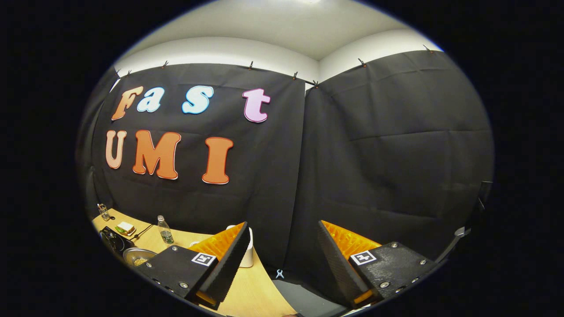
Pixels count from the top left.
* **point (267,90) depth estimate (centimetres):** 78.4
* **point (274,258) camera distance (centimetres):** 79.2
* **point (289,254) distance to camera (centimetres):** 77.9
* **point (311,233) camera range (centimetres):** 69.0
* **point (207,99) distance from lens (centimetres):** 63.9
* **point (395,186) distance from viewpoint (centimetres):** 37.4
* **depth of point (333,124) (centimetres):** 70.1
